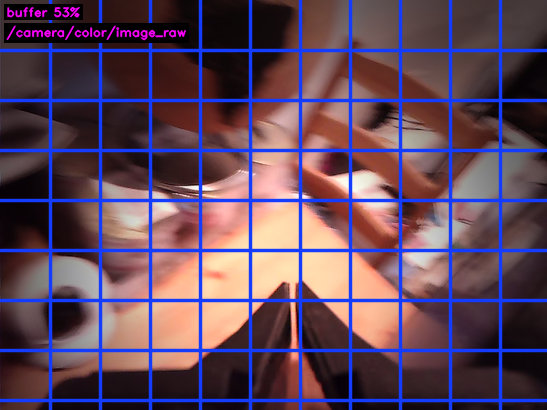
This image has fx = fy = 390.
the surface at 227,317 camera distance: 0.498 m
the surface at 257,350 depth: 0.087 m
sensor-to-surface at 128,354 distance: 0.436 m
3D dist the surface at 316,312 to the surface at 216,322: 0.411 m
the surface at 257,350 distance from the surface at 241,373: 0.021 m
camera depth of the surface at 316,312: 0.106 m
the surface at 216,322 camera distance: 0.489 m
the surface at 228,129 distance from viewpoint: 0.431 m
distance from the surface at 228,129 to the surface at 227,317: 0.241 m
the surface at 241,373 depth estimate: 0.066 m
